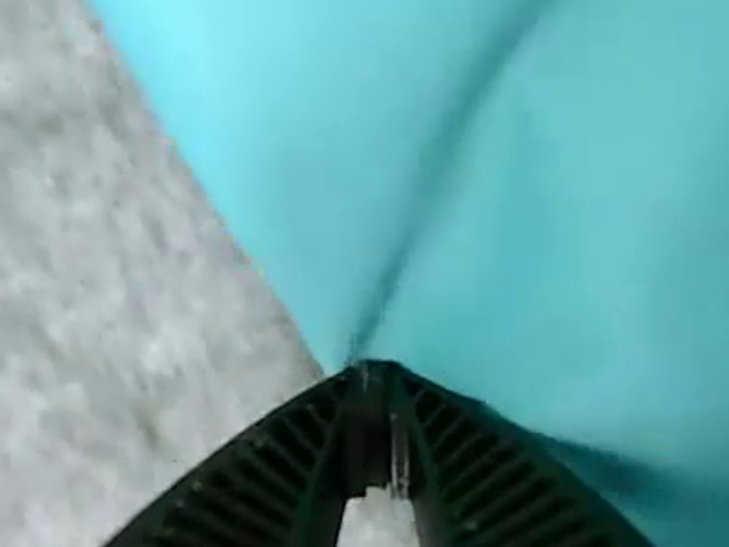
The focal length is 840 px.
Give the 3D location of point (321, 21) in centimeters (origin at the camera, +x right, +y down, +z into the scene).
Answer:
(-0.6, -3.6, 11.9)

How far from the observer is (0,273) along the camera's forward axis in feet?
0.46

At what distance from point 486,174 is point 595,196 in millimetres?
16

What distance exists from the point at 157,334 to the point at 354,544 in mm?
48

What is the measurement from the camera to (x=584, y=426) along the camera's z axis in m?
0.12

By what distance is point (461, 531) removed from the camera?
0.09 meters

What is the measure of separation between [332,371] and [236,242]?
0.083ft

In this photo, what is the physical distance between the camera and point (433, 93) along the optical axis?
4.68 inches

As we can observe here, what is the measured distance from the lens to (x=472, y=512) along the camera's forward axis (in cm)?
9.6

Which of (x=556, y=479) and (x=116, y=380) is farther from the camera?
(x=116, y=380)

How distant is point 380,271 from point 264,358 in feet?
0.08

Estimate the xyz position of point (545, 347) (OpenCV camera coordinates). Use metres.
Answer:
(0.027, 0.011, 0.123)

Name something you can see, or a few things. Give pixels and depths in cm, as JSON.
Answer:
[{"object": "cloth", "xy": [645, 128], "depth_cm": 11.4}]

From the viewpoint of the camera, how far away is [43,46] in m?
0.13

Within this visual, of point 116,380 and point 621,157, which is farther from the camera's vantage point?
point 116,380

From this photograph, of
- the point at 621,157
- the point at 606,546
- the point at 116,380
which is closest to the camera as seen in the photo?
the point at 606,546

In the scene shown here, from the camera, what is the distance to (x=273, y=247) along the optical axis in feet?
0.42

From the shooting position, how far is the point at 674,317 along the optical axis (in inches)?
4.64
